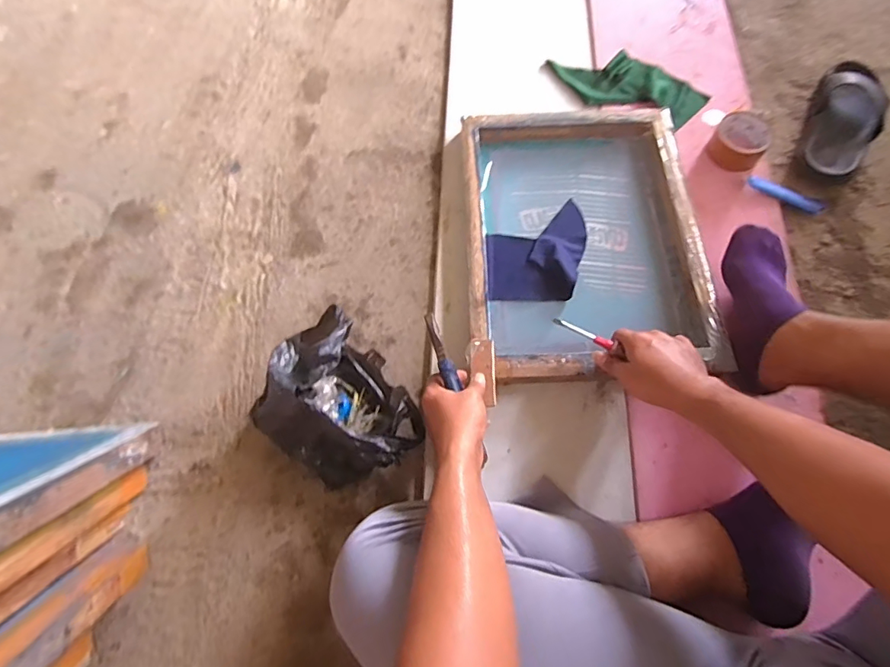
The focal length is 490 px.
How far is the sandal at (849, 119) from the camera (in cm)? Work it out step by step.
Edge pixels: (868, 67), (815, 173)
Physical size ≈ 20.5 cm
Size in the image = sqrt((868 - 815)^2 + (173 - 67)^2) = 119 px
Depth = focal length * physical size / size in the image = 490 * 20.5 / 119 = 84.4 cm
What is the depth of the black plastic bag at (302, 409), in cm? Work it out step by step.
Edge pixels: (285, 339), (386, 468)
Physical size ≈ 21.0 cm
Size in the image = sqrt((386 - 285)^2 + (468 - 339)^2) = 164 px
Depth = focal length * physical size / size in the image = 490 * 21.0 / 164 = 62.7 cm
